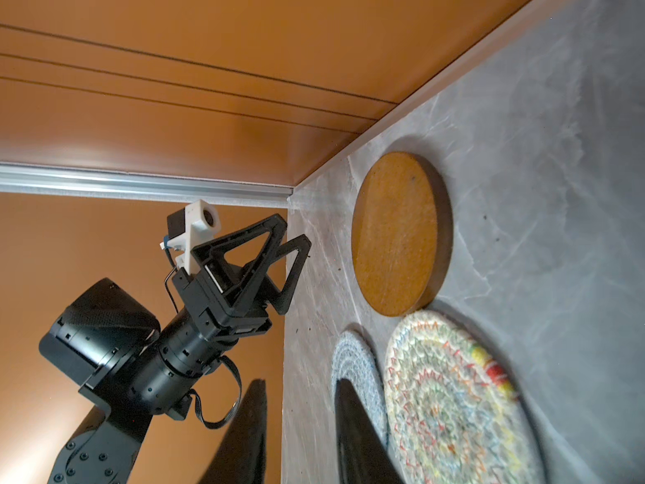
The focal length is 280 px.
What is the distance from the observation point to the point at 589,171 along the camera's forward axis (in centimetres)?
10.4

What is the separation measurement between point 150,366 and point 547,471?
10.53 inches

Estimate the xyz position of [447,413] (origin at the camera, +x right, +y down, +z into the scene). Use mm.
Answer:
(67, 86, 157)

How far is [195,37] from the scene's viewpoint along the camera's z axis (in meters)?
0.171

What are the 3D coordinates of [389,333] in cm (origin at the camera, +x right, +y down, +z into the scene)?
(5.0, 6.6, 22.1)

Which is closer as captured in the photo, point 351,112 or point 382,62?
point 382,62

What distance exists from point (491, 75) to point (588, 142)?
2.26 inches

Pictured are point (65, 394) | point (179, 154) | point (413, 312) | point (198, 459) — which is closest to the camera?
point (413, 312)

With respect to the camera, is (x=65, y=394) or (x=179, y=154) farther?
(x=65, y=394)

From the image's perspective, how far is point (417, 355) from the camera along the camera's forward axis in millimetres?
180

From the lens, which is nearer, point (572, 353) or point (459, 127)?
point (572, 353)

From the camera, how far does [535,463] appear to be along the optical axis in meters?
0.116

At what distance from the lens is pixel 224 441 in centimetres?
6.8

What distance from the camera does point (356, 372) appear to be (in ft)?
0.828

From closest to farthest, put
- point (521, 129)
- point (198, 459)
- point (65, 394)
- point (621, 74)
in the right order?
point (621, 74)
point (521, 129)
point (65, 394)
point (198, 459)

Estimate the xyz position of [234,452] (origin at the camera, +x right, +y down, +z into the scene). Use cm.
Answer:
(-2.0, 4.5, 6.4)

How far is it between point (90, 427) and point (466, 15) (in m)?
0.389

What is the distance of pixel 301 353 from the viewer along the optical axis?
17.73 inches

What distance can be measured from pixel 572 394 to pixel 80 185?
2.288 ft

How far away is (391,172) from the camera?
7.95 inches

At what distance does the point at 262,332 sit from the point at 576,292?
0.234 m

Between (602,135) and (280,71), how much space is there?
185 mm

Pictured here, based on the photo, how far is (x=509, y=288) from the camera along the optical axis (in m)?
0.131
